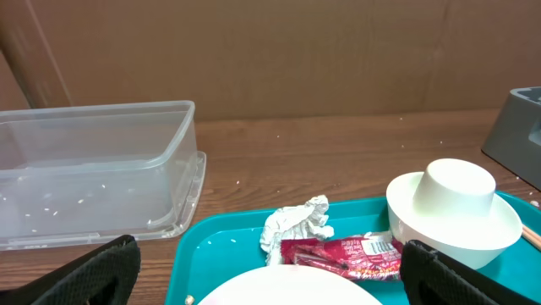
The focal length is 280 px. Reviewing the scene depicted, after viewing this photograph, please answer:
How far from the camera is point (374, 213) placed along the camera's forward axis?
1.119ft

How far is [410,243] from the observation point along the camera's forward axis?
91 mm

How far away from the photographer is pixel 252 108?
61.0 centimetres

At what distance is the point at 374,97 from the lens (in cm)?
60.0

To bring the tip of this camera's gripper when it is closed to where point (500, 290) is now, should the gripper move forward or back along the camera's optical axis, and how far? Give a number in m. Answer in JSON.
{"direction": "back", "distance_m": 0.034}

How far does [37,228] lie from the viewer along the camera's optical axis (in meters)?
0.319

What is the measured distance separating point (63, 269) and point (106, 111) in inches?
16.21

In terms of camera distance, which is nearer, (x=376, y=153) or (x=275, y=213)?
(x=275, y=213)

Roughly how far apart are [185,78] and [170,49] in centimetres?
6.2

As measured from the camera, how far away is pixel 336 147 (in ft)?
1.620

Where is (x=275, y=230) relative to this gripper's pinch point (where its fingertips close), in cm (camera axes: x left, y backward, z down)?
(-0.6, -19.4, 4.7)

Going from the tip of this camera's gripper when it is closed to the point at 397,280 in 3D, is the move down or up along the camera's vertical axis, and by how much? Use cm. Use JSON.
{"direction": "down", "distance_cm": 8.1}

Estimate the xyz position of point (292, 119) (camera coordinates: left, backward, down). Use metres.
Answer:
(-0.046, -0.608, -0.074)

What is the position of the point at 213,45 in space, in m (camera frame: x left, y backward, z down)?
(0.114, -0.541, -0.213)

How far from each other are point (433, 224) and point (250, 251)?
0.608 ft

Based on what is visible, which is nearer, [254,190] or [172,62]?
[254,190]

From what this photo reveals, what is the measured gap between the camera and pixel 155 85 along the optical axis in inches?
22.85

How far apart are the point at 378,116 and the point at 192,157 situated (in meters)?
0.415

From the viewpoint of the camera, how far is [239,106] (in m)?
0.607

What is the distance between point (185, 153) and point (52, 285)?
0.305 meters

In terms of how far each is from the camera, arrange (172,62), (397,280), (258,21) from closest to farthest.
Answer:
(397,280) < (258,21) < (172,62)

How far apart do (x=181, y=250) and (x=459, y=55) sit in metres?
0.630

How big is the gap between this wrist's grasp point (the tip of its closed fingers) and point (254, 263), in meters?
0.208

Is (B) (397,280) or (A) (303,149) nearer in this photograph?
(B) (397,280)

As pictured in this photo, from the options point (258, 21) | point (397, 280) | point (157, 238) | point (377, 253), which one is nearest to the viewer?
point (397, 280)

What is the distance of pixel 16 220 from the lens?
0.311m

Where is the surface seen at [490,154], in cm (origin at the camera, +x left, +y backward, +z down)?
(-36.2, -44.8, 0.2)
